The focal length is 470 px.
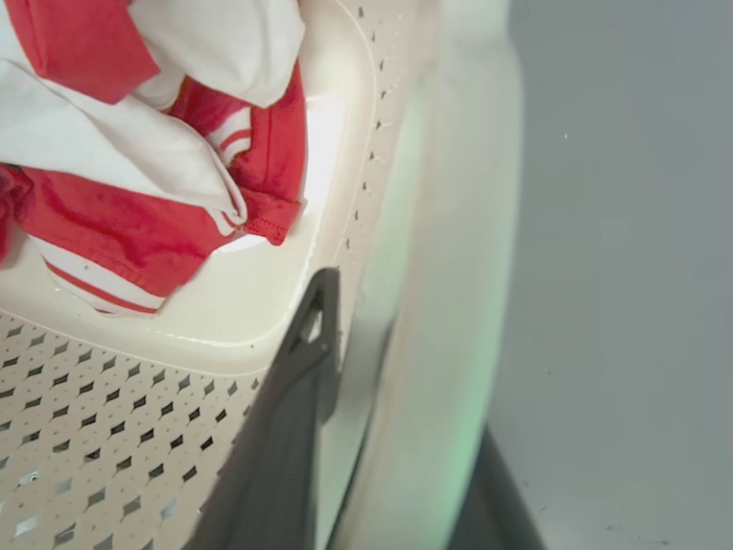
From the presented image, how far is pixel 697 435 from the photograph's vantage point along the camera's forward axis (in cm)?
36.9

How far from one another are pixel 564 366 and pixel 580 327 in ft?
0.107

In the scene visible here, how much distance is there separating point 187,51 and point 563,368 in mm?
325

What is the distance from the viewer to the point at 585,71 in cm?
40.9

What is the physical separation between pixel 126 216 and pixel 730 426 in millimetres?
440

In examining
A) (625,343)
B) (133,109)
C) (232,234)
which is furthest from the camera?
(625,343)

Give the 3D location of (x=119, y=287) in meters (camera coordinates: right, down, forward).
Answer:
(-0.115, 0.006, 0.219)

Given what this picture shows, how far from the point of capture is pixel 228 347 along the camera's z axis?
0.253 m

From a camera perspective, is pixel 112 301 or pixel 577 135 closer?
pixel 112 301

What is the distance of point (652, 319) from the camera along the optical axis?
359mm

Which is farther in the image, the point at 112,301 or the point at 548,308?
the point at 548,308

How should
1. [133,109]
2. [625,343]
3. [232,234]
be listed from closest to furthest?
[133,109] → [232,234] → [625,343]

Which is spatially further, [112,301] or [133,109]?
[112,301]

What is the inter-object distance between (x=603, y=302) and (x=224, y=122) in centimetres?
30.8

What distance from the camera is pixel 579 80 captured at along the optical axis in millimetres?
411

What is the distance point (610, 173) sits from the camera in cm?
42.9

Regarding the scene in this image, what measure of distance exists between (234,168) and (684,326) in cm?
33.8

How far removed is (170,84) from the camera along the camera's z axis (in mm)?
184

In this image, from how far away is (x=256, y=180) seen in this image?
22.1cm

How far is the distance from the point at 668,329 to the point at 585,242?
0.105 m

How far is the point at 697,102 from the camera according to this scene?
414 millimetres

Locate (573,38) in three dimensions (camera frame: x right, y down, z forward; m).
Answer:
(0.177, -0.203, 0.402)

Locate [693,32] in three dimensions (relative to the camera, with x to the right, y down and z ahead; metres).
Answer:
(0.281, -0.209, 0.400)
